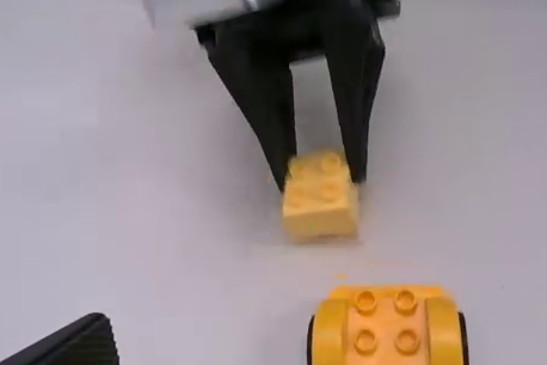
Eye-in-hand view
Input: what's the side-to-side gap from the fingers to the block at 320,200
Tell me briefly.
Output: Should be 0.8 centimeters left.
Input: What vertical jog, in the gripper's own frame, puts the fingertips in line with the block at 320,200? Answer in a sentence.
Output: Shift 3.5 centimeters down.
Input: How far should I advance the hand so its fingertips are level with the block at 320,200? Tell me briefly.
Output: 11.7 centimeters more.
